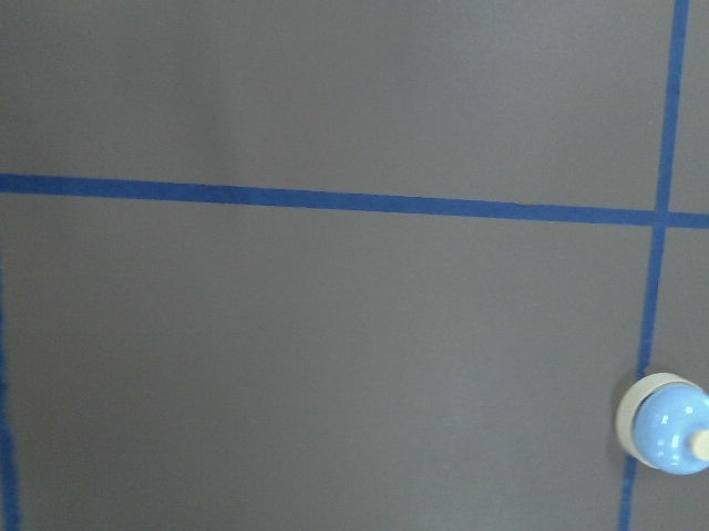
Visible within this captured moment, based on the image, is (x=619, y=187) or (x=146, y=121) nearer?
(x=146, y=121)

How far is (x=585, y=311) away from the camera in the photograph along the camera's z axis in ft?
1.087

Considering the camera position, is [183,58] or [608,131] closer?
[183,58]

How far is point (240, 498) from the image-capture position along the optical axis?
12.40 inches

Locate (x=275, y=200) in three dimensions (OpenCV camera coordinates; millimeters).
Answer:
(-45, -38, 289)

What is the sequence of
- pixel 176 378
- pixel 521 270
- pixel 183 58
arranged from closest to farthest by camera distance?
pixel 183 58
pixel 176 378
pixel 521 270

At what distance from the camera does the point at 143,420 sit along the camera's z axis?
298 millimetres

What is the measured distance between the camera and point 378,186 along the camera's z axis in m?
0.297

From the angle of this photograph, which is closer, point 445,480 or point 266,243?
point 266,243

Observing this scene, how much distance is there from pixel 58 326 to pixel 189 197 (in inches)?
4.02

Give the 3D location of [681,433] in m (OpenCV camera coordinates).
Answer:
(0.199, 0.101, 0.311)

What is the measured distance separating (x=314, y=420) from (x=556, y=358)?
16.1 centimetres

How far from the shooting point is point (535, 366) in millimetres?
332

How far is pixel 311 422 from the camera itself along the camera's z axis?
31.4cm

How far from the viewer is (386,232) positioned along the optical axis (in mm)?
302

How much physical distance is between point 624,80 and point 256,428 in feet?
1.002

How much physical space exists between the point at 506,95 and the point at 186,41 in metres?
0.180

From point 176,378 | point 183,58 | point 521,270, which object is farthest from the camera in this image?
point 521,270

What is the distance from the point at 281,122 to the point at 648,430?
11.42 inches

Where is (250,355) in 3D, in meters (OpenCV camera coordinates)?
(-0.061, 0.052, 0.301)

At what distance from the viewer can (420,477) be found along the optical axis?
1.086ft

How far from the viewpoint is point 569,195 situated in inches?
12.43

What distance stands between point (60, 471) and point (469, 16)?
1.149ft
